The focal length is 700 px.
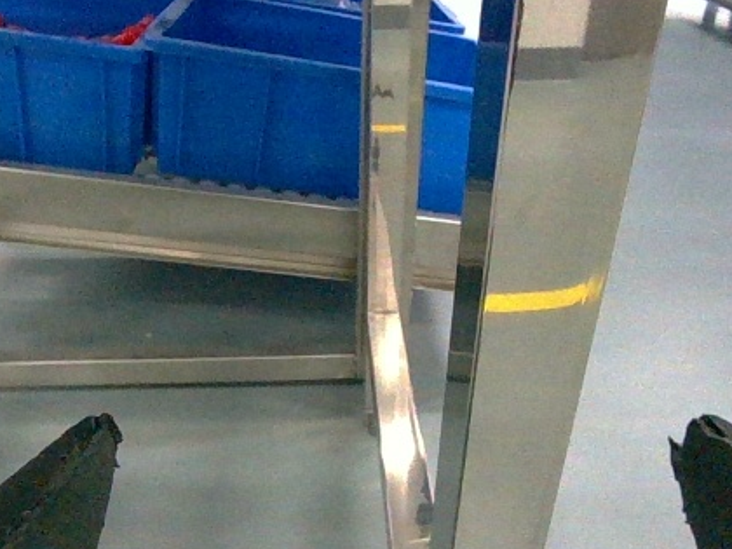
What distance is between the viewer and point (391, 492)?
1.927ft

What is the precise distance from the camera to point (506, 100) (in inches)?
7.51

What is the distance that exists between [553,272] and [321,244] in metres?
0.685

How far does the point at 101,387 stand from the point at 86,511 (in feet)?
3.085

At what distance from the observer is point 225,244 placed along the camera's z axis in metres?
0.883

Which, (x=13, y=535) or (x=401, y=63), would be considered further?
(x=401, y=63)

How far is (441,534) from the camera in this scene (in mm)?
296

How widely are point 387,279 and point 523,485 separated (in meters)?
0.527

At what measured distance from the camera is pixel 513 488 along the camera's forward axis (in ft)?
0.872

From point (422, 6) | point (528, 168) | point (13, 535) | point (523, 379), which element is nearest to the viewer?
point (13, 535)

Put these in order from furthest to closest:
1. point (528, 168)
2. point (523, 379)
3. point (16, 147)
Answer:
1. point (16, 147)
2. point (523, 379)
3. point (528, 168)

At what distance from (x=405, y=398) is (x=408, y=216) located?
7.79 inches

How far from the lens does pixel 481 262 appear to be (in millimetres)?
221

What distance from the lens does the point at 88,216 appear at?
84.8 centimetres

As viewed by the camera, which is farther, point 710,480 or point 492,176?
point 492,176

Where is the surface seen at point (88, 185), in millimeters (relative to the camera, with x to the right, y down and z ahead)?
(-335, -107, 826)

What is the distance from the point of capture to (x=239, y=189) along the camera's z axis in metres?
0.876

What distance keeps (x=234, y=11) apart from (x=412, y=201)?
53.6cm

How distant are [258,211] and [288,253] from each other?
0.069m

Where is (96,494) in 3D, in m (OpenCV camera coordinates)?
(-0.038, 0.031, 0.095)

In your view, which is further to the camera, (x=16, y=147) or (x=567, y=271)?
(x=16, y=147)

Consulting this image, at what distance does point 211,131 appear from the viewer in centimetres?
86.1

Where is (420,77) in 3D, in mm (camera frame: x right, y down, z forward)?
(53, -194, 694)
